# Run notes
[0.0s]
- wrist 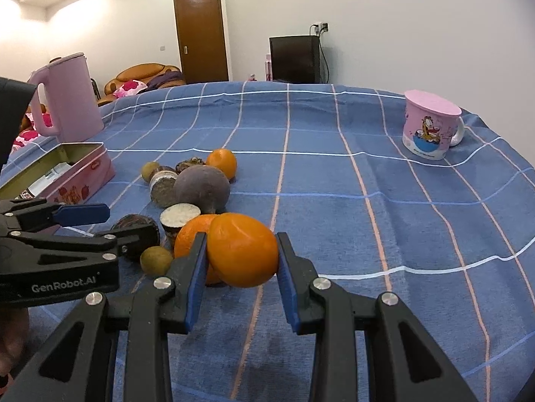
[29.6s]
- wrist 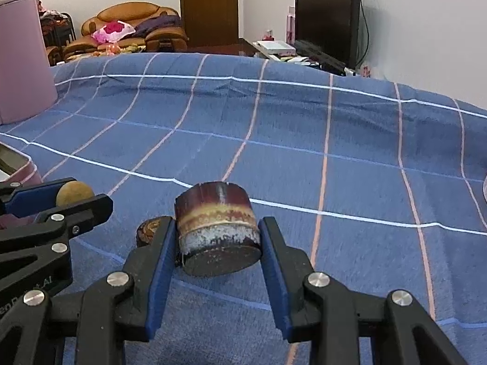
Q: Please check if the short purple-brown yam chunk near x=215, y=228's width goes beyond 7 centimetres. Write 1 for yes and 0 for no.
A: 0
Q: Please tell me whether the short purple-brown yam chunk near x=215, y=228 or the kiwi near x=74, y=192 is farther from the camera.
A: the kiwi
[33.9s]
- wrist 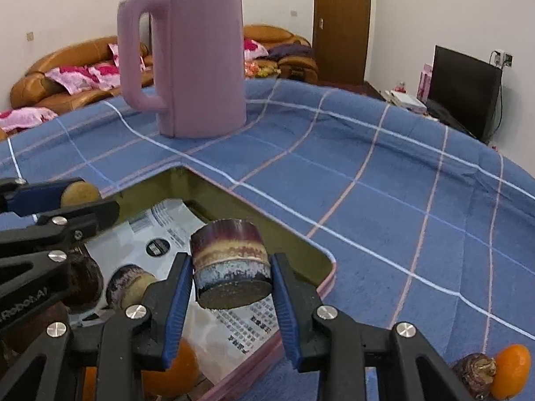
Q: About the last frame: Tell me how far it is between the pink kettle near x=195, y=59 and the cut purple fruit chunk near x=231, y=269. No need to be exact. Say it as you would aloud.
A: twenty-nine centimetres
